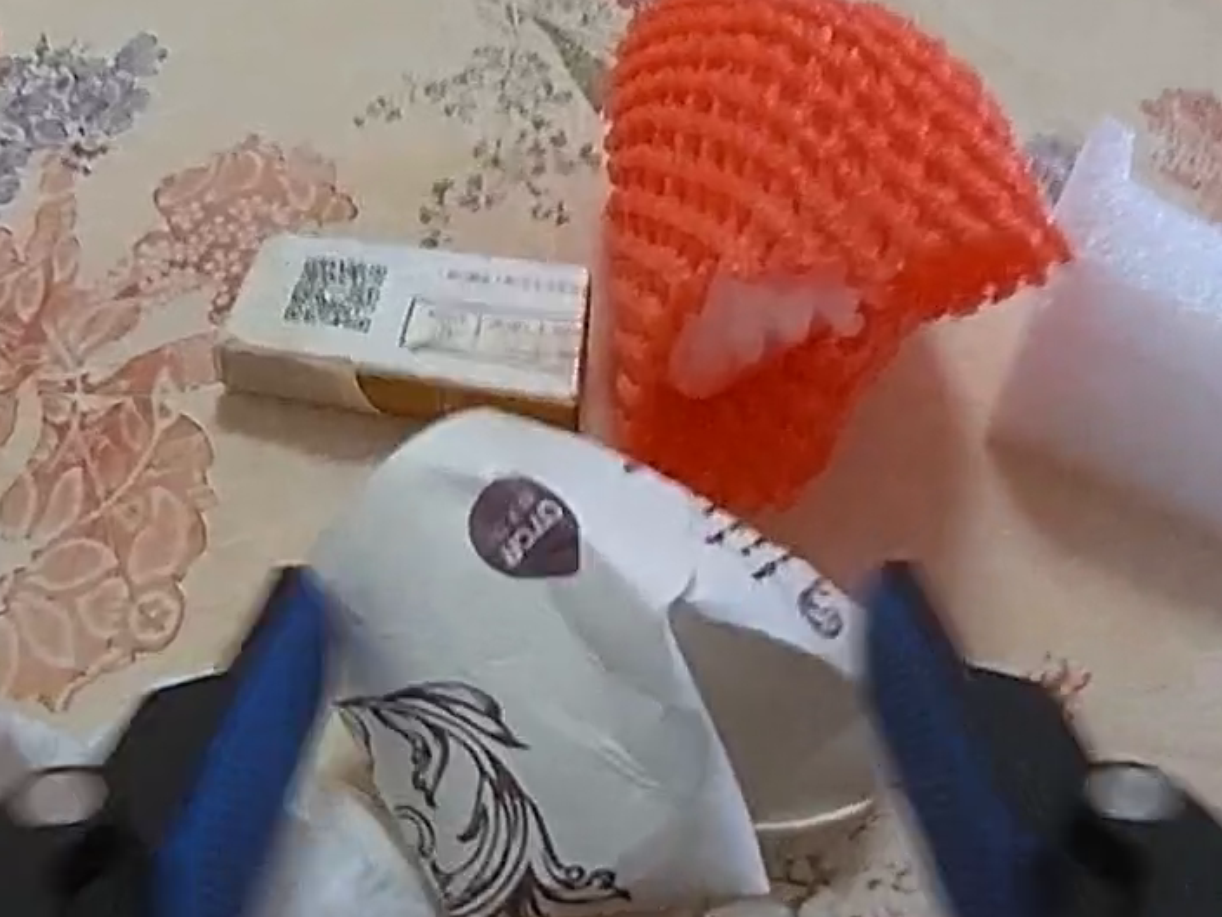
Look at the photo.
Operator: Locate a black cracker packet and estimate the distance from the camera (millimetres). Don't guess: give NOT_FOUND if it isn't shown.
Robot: NOT_FOUND
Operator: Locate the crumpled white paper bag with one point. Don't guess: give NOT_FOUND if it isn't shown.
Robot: [570, 711]
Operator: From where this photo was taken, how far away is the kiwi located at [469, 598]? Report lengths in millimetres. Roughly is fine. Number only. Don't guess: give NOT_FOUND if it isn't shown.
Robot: NOT_FOUND
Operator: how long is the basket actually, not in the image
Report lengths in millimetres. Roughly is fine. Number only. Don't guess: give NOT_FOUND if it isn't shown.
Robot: NOT_FOUND
